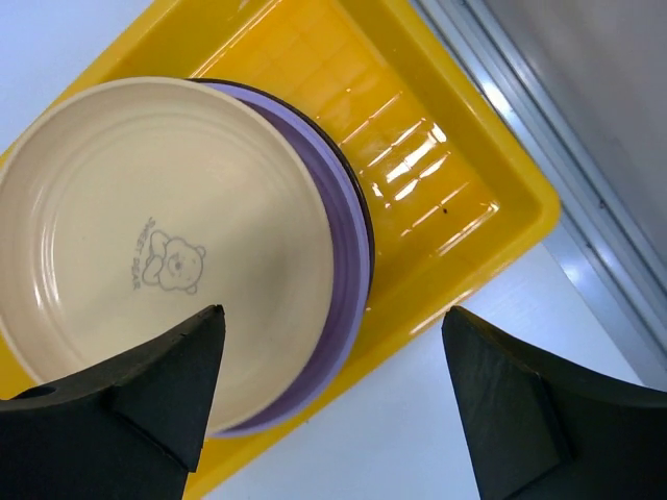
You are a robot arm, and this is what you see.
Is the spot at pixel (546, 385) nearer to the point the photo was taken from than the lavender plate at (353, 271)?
Yes
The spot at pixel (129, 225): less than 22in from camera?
Yes
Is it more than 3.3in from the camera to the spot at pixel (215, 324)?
Yes
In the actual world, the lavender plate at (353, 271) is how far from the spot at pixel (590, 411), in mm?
Roughly 163mm.
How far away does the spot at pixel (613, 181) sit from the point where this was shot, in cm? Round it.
Around 31cm.
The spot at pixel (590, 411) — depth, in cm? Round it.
Close to 6cm.
